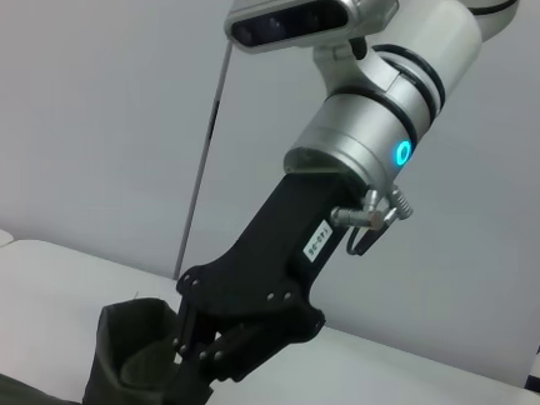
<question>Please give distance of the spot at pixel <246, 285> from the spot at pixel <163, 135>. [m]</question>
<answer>0.444 metres.</answer>
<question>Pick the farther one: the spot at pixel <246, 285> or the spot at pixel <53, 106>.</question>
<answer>The spot at pixel <53, 106>.</answer>
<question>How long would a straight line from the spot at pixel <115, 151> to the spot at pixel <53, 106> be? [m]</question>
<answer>0.084 metres.</answer>
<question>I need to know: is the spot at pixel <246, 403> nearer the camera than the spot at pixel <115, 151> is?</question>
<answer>Yes.</answer>
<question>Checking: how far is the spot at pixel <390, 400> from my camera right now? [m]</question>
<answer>0.669 metres.</answer>
